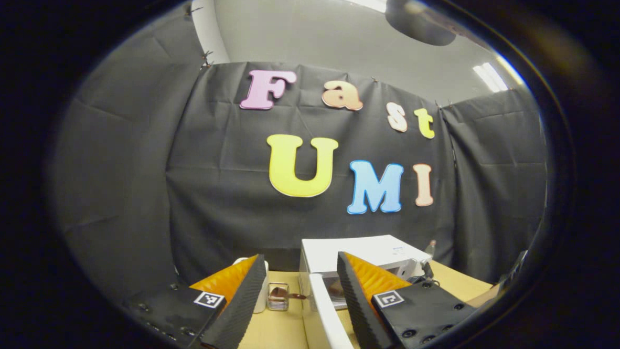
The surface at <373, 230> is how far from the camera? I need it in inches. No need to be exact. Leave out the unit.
34
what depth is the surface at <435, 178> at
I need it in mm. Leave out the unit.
1010
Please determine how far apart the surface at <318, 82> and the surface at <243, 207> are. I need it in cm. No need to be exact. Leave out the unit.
93
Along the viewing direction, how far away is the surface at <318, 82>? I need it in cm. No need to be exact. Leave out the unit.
91
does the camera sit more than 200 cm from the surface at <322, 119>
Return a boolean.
false
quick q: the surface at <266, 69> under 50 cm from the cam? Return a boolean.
false
